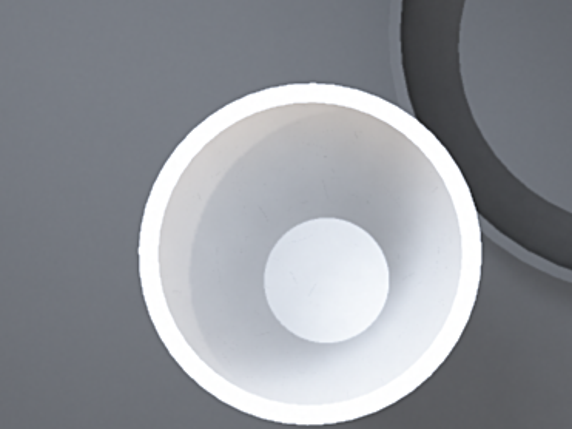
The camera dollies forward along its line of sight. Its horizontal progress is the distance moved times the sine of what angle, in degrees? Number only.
8
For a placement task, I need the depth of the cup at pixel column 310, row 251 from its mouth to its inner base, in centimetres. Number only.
10.4
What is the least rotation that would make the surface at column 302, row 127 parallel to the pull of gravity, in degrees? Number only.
5
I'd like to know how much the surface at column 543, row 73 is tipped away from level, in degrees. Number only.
0
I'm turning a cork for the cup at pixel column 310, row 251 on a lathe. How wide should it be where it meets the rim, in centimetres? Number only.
6.7
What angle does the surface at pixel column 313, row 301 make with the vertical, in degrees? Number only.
90
